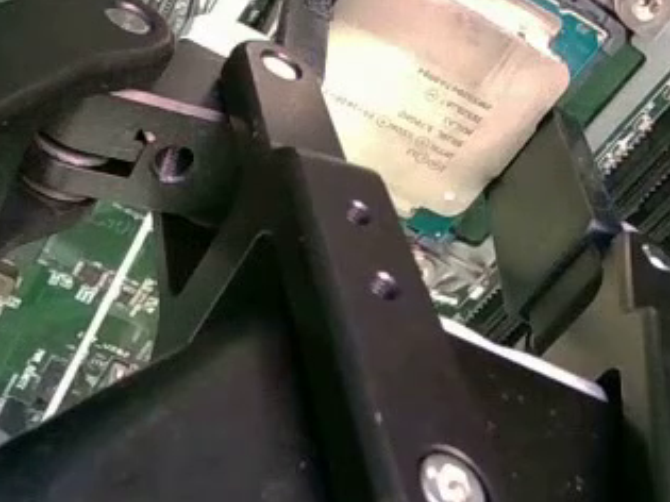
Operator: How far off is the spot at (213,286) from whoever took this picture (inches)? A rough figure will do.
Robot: about 4 inches
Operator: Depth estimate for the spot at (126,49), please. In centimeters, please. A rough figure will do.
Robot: about 10 centimeters
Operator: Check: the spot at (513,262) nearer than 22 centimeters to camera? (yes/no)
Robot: yes
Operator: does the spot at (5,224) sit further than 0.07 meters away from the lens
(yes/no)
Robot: yes
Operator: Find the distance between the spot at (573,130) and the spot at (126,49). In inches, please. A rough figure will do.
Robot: about 3 inches
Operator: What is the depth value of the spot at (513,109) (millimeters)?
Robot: about 150 millimeters
